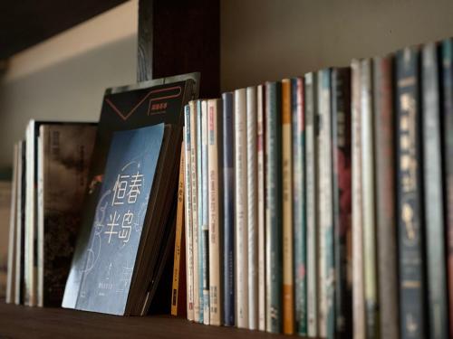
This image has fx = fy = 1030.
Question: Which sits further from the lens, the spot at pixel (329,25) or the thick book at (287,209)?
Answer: Looking at the thick book at (287,209) and the spot at pixel (329,25), the one further back is the spot at pixel (329,25).

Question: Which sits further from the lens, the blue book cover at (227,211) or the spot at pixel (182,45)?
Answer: Looking at the spot at pixel (182,45) and the blue book cover at (227,211), the one further back is the spot at pixel (182,45).

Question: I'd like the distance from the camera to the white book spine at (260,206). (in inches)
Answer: The white book spine at (260,206) sits 34.6 in from the camera.

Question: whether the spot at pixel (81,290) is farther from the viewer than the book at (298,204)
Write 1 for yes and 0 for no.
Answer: 1

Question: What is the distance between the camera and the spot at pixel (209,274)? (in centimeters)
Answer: The spot at pixel (209,274) sits 91.8 cm from the camera.

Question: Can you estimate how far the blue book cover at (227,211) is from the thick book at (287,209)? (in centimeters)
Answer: Straight-line distance, the thick book at (287,209) to the blue book cover at (227,211): 7.1 cm.

